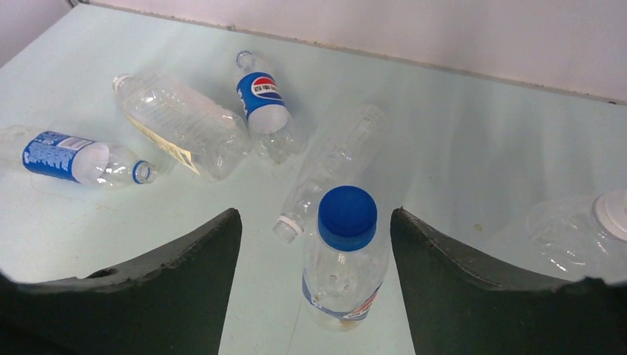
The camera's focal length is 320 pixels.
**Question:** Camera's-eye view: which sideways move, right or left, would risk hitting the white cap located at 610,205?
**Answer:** Right

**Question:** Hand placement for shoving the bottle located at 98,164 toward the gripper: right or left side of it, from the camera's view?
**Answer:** Left

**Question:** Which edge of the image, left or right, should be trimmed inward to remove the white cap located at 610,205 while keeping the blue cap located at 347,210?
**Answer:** Right

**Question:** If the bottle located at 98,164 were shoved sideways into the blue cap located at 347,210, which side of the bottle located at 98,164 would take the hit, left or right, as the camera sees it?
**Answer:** Right

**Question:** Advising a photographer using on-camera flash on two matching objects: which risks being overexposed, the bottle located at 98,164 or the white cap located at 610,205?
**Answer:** The white cap

